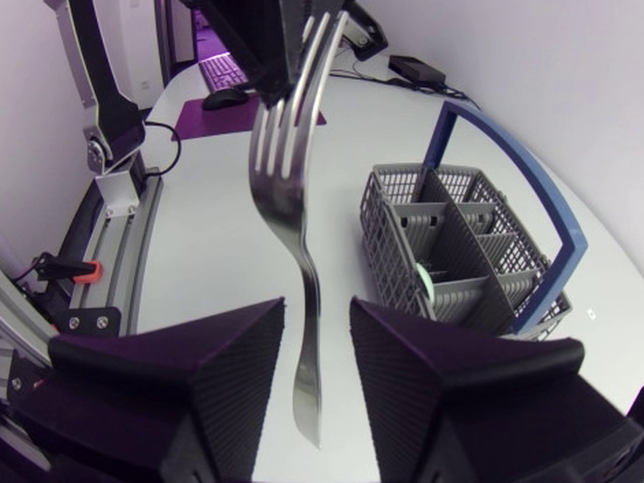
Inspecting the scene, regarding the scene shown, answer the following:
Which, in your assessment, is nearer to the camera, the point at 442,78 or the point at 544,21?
the point at 544,21

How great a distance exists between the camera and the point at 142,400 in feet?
0.151

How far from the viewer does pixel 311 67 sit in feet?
0.228

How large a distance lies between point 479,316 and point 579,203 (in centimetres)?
54.3

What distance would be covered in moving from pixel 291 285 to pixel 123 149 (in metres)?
0.285

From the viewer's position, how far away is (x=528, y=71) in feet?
2.019

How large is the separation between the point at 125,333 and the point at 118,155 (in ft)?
0.745

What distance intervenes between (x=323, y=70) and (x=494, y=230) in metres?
0.338

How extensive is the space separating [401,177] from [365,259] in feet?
0.371

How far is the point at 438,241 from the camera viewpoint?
0.343m

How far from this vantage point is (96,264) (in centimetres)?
29.9

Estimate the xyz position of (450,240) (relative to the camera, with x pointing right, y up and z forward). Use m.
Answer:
(0.140, 0.000, 0.320)

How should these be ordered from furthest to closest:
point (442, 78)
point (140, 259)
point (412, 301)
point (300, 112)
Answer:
1. point (442, 78)
2. point (140, 259)
3. point (412, 301)
4. point (300, 112)

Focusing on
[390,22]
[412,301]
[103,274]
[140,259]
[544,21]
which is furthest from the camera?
[390,22]

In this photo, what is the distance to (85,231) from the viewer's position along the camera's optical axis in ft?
4.894

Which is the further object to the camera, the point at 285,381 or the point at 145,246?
the point at 145,246

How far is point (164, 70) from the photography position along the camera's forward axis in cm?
231.8

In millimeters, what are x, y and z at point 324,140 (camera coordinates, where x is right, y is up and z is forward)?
(6, 206, 612)

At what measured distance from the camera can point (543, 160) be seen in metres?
0.658

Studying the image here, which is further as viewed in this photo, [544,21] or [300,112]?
[544,21]

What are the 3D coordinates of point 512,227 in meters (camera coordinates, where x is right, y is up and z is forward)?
(0.216, 0.013, 0.307)

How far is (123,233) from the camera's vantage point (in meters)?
0.354

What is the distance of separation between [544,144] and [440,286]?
2.265 ft
